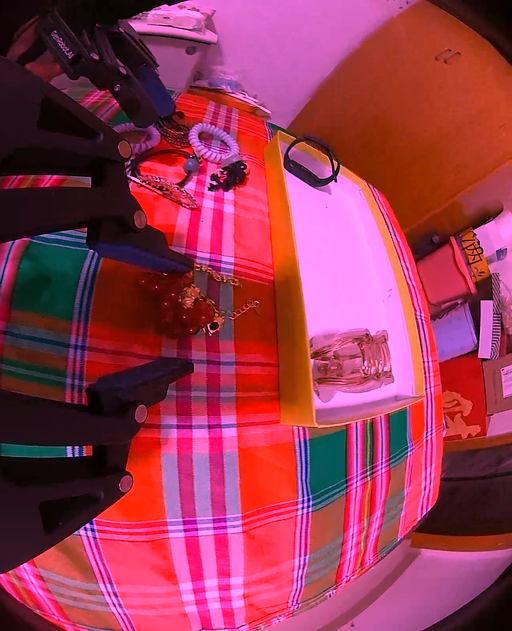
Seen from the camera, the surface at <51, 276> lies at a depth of 103 mm.
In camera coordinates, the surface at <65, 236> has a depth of 113 mm.
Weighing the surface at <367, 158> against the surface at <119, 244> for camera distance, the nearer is the surface at <119, 244>.
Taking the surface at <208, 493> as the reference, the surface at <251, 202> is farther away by 86 mm.
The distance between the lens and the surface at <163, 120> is 175 mm.
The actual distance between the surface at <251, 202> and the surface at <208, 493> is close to 213 mm.
